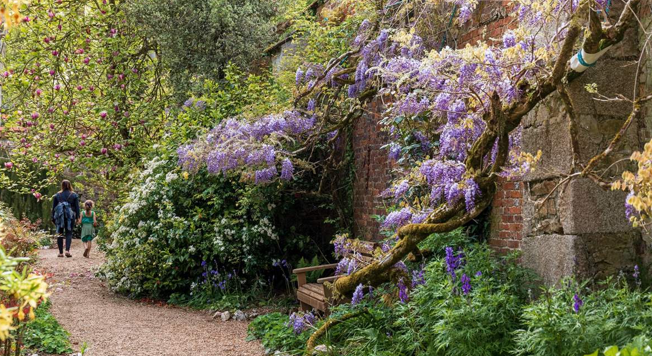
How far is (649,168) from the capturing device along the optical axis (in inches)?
104

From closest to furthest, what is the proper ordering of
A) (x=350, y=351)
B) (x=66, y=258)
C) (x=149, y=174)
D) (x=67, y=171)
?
(x=350, y=351) → (x=149, y=174) → (x=66, y=258) → (x=67, y=171)

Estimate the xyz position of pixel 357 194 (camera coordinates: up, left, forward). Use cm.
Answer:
(-21, -42, 787)

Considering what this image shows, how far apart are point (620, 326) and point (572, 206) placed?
112 centimetres

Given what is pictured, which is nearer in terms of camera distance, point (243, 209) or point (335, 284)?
point (335, 284)

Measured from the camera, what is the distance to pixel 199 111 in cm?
881

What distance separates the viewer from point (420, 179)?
4992 millimetres

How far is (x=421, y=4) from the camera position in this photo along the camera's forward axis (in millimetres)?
6190

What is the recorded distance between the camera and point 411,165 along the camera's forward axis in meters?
5.94

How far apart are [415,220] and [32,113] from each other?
805 cm

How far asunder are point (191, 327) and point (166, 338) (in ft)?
1.65

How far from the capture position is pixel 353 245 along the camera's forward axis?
17.6 ft

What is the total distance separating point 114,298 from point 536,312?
6.57m

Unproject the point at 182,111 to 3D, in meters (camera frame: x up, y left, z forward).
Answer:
(1.11, 2.39, 9.83)

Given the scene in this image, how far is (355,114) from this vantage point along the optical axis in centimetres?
716

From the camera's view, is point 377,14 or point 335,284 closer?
point 335,284

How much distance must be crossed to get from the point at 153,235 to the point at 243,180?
1937mm

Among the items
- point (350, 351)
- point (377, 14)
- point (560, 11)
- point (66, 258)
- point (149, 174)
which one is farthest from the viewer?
point (66, 258)

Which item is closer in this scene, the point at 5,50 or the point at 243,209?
the point at 243,209

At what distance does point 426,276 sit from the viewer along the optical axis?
184 inches

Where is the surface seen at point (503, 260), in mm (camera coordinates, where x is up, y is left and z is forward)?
(-669, -1450, 4798)

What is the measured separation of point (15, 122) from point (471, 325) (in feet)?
30.2

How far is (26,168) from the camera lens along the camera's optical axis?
10523mm
